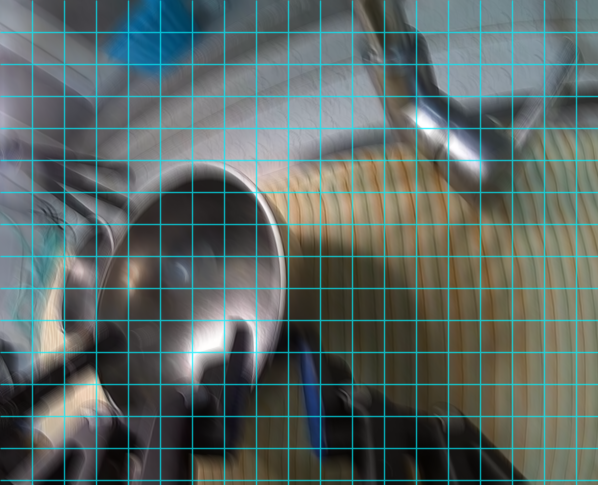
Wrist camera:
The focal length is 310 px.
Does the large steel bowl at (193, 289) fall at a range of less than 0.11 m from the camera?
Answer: no
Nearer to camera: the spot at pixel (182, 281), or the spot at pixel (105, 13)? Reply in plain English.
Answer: Between the spot at pixel (182, 281) and the spot at pixel (105, 13), the one closer to the camera is the spot at pixel (182, 281).
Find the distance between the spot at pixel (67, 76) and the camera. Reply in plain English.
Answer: From the lens, the spot at pixel (67, 76) is about 0.348 m away.
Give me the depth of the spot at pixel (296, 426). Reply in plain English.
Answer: Measured from the camera, the spot at pixel (296, 426) is 0.158 m away.
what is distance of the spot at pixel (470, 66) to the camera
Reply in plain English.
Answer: Along the camera's viewing axis, the spot at pixel (470, 66) is 0.216 m out.
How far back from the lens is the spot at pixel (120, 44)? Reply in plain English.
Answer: Along the camera's viewing axis, the spot at pixel (120, 44) is 0.229 m out.
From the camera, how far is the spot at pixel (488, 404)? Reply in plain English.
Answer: The spot at pixel (488, 404) has a depth from the camera of 0.119 m.
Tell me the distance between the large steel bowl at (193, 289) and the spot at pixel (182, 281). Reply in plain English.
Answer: distance from the large steel bowl at (193, 289) to the spot at pixel (182, 281) is roughly 0.010 m
